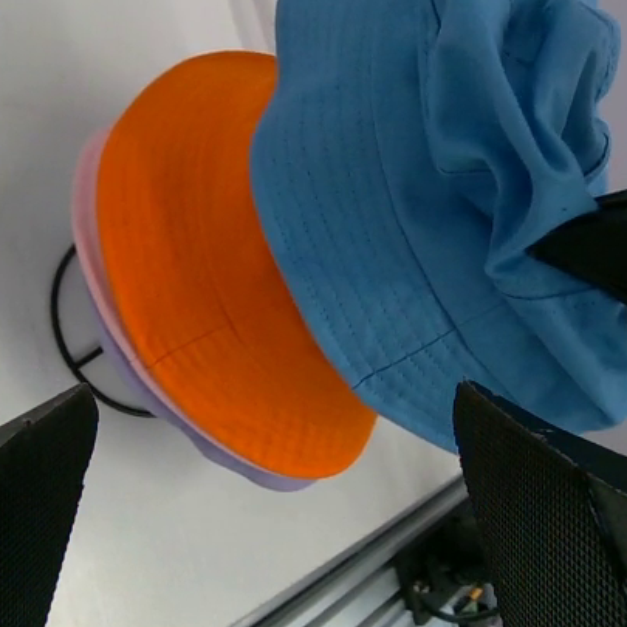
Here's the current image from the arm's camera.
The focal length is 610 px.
In which direction, rightward or leftward from the camera, would a sideways sweep of the blue hat seen at [434, 217] bring it into contact with the orange hat seen at [209, 319]?
Options: leftward | rightward
leftward
For a person facing the camera, which one is on their left, the blue hat seen at [434, 217] or the orange hat seen at [209, 319]?
Options: the orange hat | the blue hat
the blue hat
